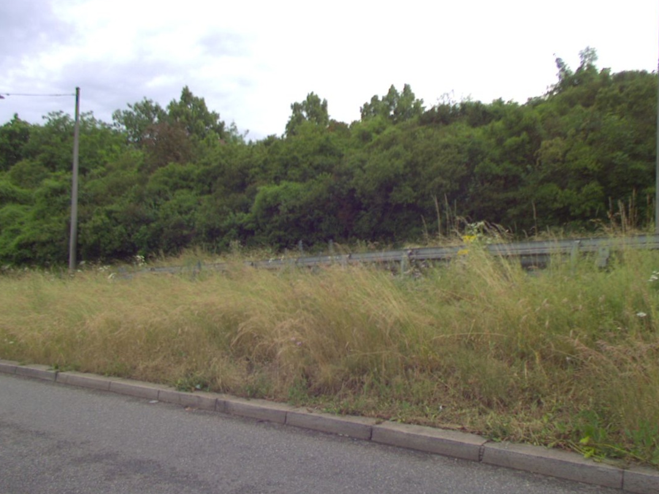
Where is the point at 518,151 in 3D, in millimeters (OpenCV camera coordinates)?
(7276, -3598, 24408)

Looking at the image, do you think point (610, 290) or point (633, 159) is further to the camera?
point (633, 159)

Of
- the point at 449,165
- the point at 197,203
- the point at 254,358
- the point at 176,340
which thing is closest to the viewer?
the point at 254,358

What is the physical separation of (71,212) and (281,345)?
104 ft

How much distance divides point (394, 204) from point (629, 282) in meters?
19.4

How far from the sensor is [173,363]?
7966mm

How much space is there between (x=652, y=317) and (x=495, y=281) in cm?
179

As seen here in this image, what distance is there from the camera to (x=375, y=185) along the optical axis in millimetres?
25762

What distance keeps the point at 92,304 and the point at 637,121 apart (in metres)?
20.5

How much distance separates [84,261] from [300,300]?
31534mm

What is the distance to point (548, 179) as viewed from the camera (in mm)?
23394

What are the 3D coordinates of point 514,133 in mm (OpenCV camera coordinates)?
(7303, -4375, 25081)

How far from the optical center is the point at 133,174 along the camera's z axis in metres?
43.5

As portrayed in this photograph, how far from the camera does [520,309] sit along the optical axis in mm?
6266

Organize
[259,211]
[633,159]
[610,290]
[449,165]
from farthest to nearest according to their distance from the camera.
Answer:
1. [259,211]
2. [449,165]
3. [633,159]
4. [610,290]

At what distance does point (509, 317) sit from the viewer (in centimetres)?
641

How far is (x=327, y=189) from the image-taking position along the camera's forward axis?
92.8 ft

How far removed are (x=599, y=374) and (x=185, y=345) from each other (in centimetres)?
517

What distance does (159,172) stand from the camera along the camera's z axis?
1445 inches

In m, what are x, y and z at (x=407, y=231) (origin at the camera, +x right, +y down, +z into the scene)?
(3.29, -0.64, 26.57)

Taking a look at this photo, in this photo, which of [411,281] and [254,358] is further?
[411,281]

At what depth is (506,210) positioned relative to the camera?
24035 millimetres

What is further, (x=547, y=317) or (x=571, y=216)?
(x=571, y=216)
